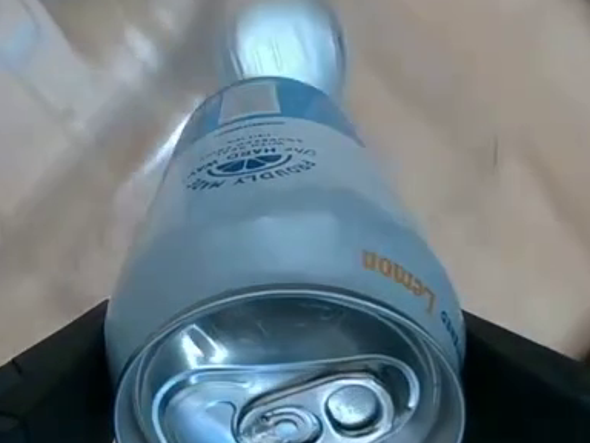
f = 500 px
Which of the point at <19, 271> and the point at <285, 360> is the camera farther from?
point at <19, 271>
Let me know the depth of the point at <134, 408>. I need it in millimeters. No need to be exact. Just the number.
77
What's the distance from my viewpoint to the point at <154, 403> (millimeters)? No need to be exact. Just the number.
77
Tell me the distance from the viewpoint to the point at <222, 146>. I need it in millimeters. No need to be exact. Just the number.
110
